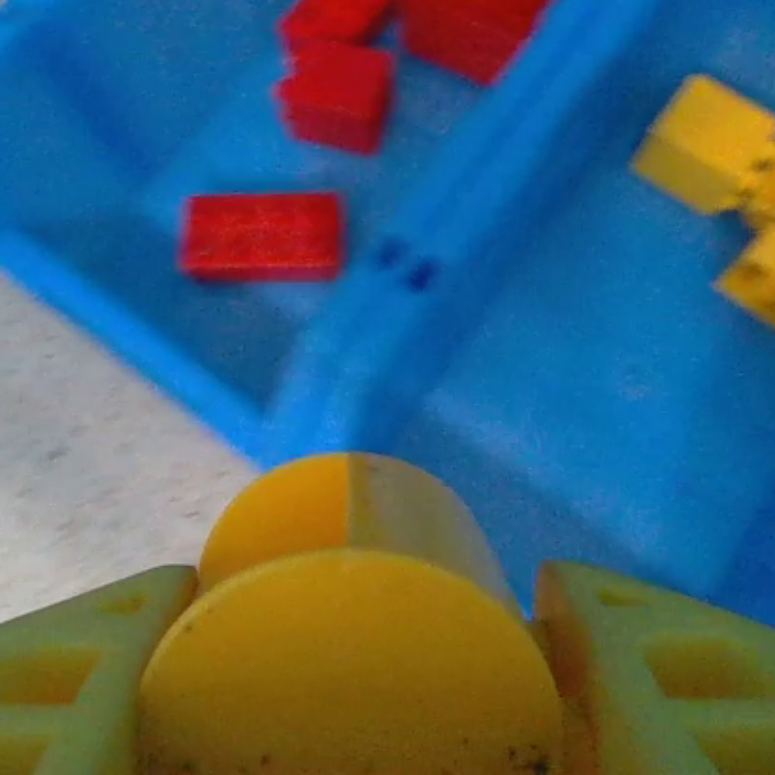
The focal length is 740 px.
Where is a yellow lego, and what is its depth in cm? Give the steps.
Location: (704, 144)
Edges: (659, 116), (751, 172)
Size in the image = √((751 − 659)² + (172 − 116)²) = 108 px
Real size ≈ 4.0 cm
Depth = focal length × real size ÷ size in the image = 740 × 4.0 ÷ 108 = 27.4 cm
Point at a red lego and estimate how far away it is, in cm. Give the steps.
Location: (240, 236)
Edges: (185, 236), (342, 236)
Size in the image = 342 − 185 = 157 px
Real size ≈ 6.3 cm
Depth = focal length × real size ÷ size in the image = 740 × 6.3 ÷ 157 = 29.7 cm
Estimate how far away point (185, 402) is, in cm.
24.8
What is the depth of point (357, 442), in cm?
21.2
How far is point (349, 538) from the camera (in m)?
0.069
